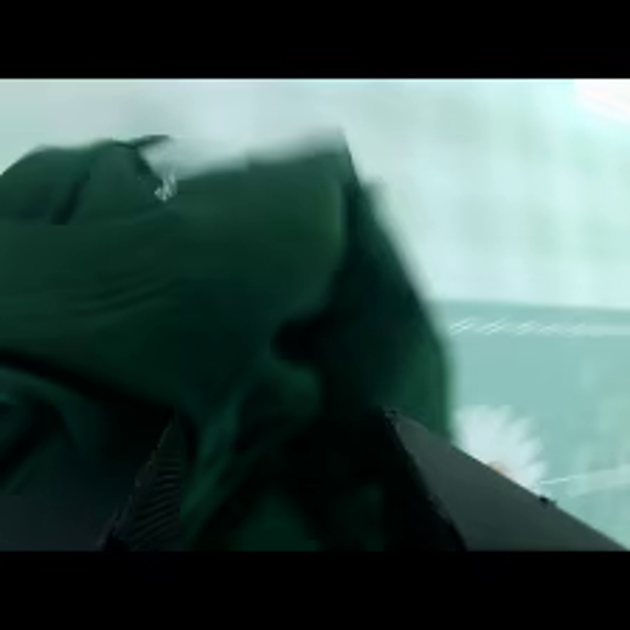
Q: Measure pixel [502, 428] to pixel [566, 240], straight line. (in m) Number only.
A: 0.177
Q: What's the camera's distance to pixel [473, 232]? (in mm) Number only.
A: 485
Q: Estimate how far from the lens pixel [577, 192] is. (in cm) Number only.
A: 56.4
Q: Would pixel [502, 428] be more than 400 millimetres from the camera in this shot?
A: yes
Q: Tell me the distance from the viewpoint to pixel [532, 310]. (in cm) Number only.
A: 50.9
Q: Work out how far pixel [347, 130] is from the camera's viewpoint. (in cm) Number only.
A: 43.1
